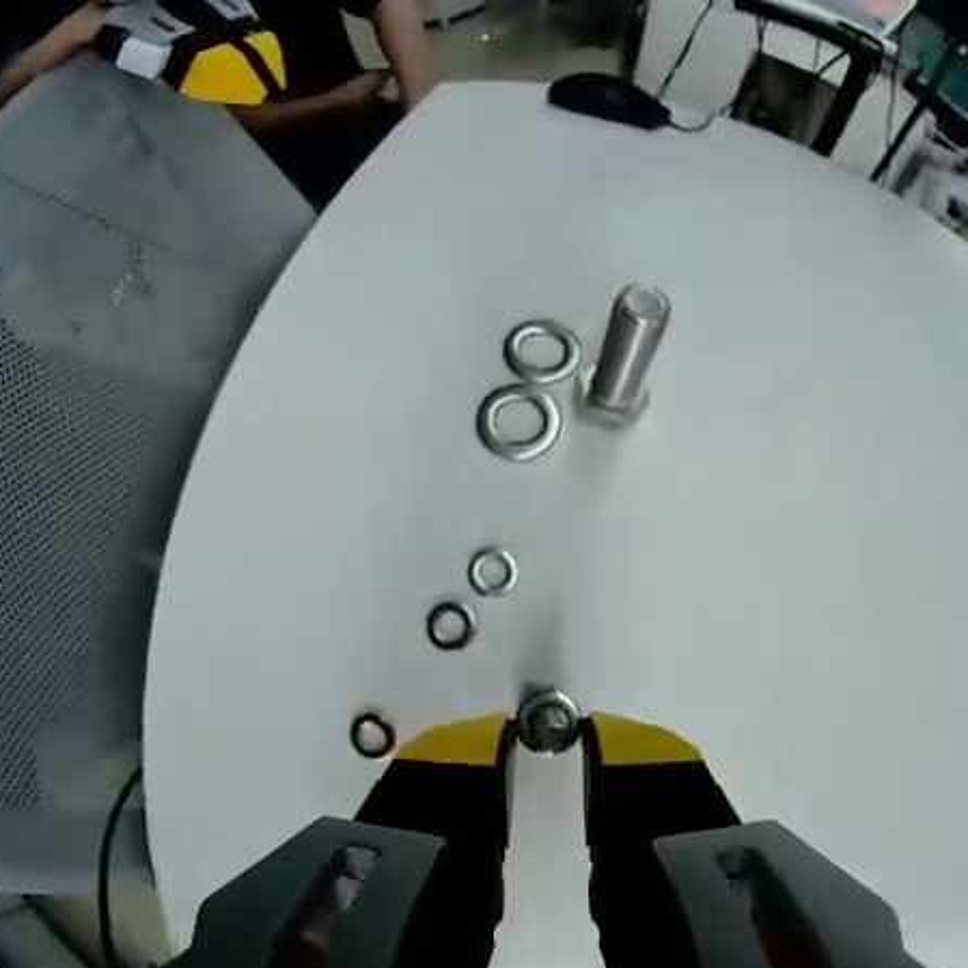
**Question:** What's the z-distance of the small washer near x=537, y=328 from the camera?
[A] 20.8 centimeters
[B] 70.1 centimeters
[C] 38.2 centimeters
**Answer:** A

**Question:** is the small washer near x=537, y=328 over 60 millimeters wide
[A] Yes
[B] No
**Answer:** B

